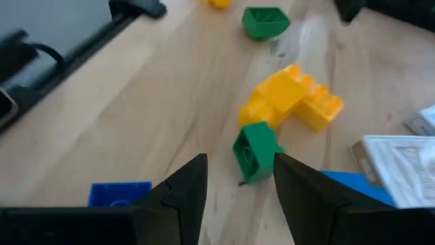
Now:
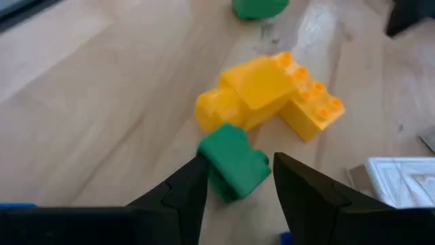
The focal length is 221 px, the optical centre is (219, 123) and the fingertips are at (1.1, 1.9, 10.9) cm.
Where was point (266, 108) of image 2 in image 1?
[288, 109]
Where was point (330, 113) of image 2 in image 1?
[334, 108]
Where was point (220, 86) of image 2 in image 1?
[255, 96]
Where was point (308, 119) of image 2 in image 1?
[318, 114]
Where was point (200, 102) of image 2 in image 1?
[242, 110]
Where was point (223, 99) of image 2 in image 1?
[259, 106]
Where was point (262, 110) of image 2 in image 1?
[286, 111]
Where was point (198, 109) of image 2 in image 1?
[243, 115]
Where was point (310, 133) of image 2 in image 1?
[321, 124]
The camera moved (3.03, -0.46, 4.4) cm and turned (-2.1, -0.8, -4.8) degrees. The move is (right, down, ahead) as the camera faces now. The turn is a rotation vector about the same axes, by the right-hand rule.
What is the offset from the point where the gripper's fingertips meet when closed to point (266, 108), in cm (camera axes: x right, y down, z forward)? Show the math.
In image 1: (288, 109)
Lens distortion: small
Without the rotation = (288, 109) rotated by (2.1, 0.8, 4.8) degrees = (293, 107)
Parallax in x = 293 - 266 = 27 px
Pixels from centre = 293 - 219 = 74 px
Depth = (focal length * move right - pixels from centre * move ahead) / parallax = (221 * 3.03 - 74 * 4.4) / 27 = (669.63 - 325.6) / 27 = 344.03 / 27 = 12.7 cm
Right of the camera = (x - centre x) * depth / focal length = (266 - 219) * 12.7 / 221 = 2.7 cm
Down from the camera = (y - centre y) * depth / focal length = (108 - 123) * 12.7 / 221 = -0.9 cm
Offset = (right, down, depth) - fingertips = (2.7, -0.9, 12.7) - (1.1, 1.9, 10.9) = (1.6, -2.8, 1.8) cm
Between the fingers? no
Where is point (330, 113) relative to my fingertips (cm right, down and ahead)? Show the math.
In image 1: (334, 108)
Lens distortion: small
Without the rotation = (334, 108) rotated by (2.1, 0.8, 4.8) degrees = (339, 110)
Parallax in x = 339 - 330 = 9 px, too small to triangulate
Depth by eye: about 14.5 cm
Right of the camera = (x - centre x) * depth / focal length = (330 - 219) * 14.5 / 221 = 7.3 cm
Down from the camera = (y - centre y) * depth / focal length = (113 - 123) * 14.5 / 221 = -0.7 cm
Offset = (right, down, depth) - fingertips = (7.3, -0.7, 14.5) - (1.1, 1.9, 10.9) = (6.2, -2.6, 3.6) cm
Between the fingers? no
